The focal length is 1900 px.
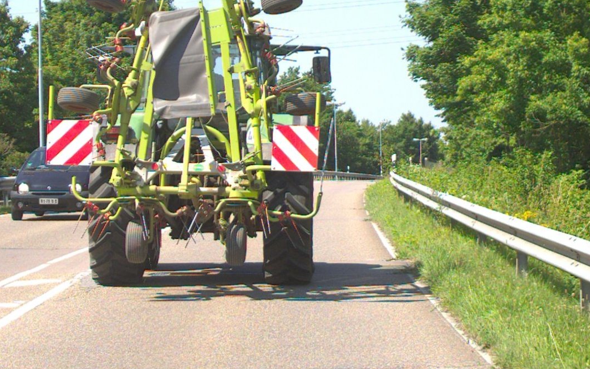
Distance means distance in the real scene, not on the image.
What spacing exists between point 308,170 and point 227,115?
257cm

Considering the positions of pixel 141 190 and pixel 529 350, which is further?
pixel 141 190

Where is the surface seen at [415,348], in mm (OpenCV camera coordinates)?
(872, 1182, 13830)

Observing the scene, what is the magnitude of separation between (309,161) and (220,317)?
176 cm

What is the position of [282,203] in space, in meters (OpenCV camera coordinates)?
(-0.11, 0.17, 17.16)

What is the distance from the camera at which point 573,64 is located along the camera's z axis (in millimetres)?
48194

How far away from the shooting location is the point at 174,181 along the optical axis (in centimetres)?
1860

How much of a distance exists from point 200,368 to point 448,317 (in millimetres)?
4204

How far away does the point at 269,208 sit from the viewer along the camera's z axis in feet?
57.1

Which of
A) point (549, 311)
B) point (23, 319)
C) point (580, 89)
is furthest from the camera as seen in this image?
point (580, 89)

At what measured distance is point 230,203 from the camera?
17.4 meters

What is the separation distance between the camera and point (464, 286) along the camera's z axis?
18.1 m

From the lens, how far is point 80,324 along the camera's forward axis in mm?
15378

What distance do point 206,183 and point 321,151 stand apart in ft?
4.30

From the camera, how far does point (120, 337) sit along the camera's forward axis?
14456mm

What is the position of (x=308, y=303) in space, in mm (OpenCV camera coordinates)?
(122, 1079, 17316)

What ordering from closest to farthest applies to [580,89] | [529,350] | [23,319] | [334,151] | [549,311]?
[529,350]
[549,311]
[23,319]
[334,151]
[580,89]

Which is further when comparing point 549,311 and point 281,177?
point 281,177

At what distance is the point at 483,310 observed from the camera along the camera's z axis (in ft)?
49.7

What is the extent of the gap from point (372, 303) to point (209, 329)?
283cm

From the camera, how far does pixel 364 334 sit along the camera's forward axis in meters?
14.7

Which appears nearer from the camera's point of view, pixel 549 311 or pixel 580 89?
pixel 549 311

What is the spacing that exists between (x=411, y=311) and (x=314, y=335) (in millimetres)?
2223
